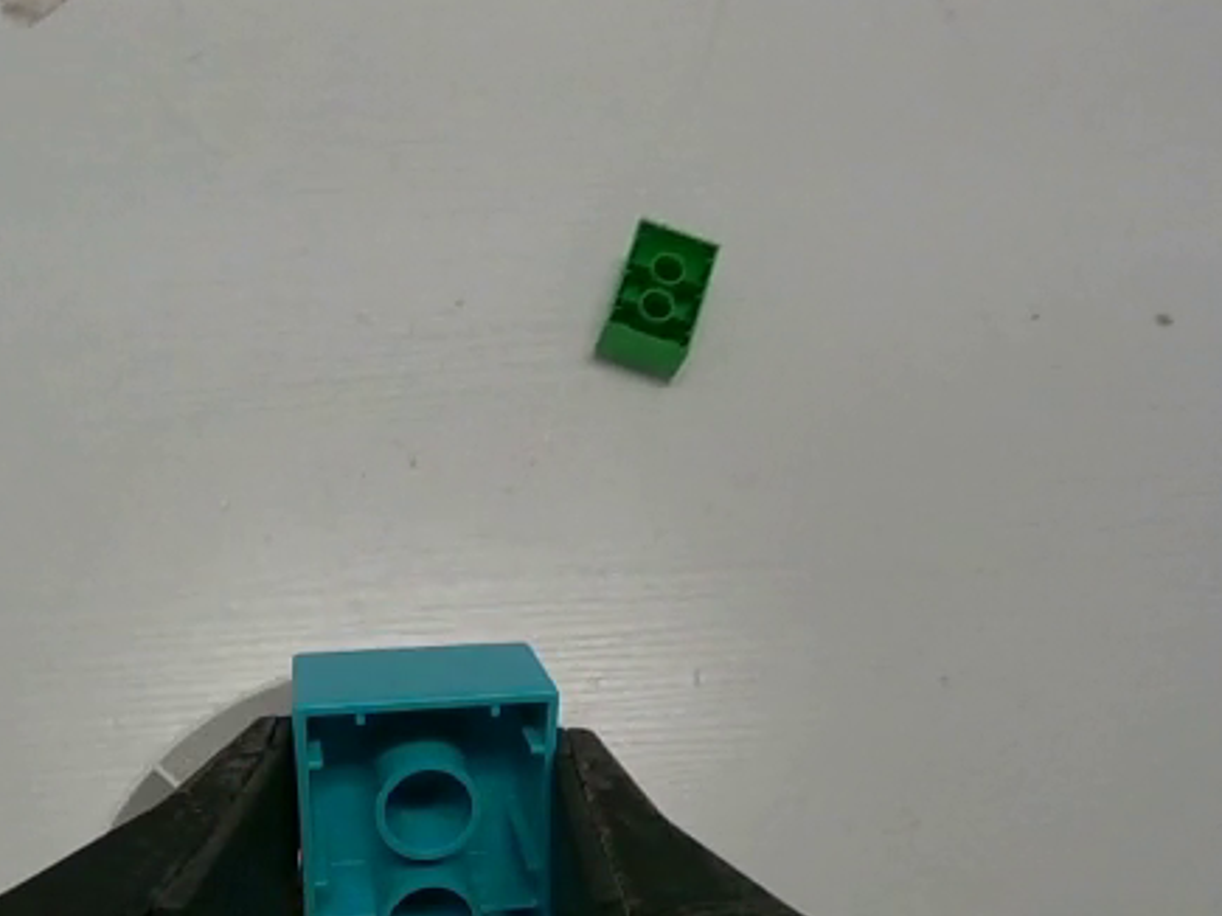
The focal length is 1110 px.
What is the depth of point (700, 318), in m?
0.421
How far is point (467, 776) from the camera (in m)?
0.137
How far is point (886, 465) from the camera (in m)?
0.413
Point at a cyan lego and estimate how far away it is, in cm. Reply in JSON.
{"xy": [422, 746], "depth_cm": 13.9}
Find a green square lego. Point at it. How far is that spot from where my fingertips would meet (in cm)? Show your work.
Where the fingertips would meet: pixel (427, 747), depth ≈ 14.9 cm
Green square lego: pixel (647, 332), depth ≈ 39.8 cm
Forward = object depth − fingertip depth = 39.8 − 14.9 = 24.9 cm
Right of the fingertips ≈ 7.0 cm
Down from the fingertips ≈ -12.2 cm
Total distance = √(forward² + right² + down²) = √(24.9² + 7.0² + (-12.2)²) = 28.6 cm
